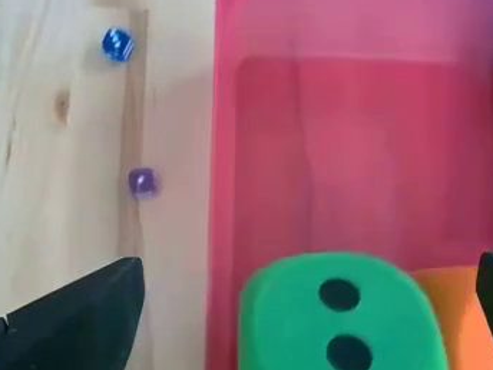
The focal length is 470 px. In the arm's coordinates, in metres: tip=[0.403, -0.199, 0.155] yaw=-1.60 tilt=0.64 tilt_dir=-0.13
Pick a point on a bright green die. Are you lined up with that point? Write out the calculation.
Bright green die: pixel (343, 353)
Spot straight below the gripper: (290, 306)
Offset right in the image ≈ 0.019 m
Offset up in the image ≈ -0.017 m
Image right, in the arm's axes = (cos(yaw), sin(yaw)) = (cos(-1.60), sin(-1.60)) = (-0.029, -1.000)
Image up, in the arm's axes = (-sin(yaw), cos(yaw)) = (1.000, -0.029)
Move = offset right × image right + offset up × image up = 0.019 × (-0.029, -1.000) + (-0.017) × (1.000, -0.029) = (-0.018, -0.019) m
Goal = tip + move = (0.403, -0.199) + (-0.018, -0.019) = (0.385, -0.218) m
Length of the move = √((-0.018)² + (-0.019)²) = 0.026 m
Lined up (within 0.02 m)? 0.026 ≥ 0.02, so no
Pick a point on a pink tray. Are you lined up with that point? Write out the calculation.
Pink tray: pixel (400, 148)
Spot straight below the gripper: (290, 306)
Offset right in the image ≈ 0.076 m
Offset up in the image ≈ 0.101 m
Image right, in the arm's axes = (cos(yaw), sin(yaw)) = (cos(-1.60), sin(-1.60)) = (-0.029, -1.000)
Image up, in the arm's axes = (-sin(yaw), cos(yaw)) = (1.000, -0.029)
Move = offset right × image right + offset up × image up = 0.076 × (-0.029, -1.000) + 0.101 × (1.000, -0.029) = (0.099, -0.079) m
Goal = tip + move = (0.403, -0.199) + (0.099, -0.079) = (0.502, -0.278) m
Length of the move = √(0.099² + (-0.079)²) = 0.127 m
Lined up (within 0.02 m)? 0.127 ≥ 0.02, so no
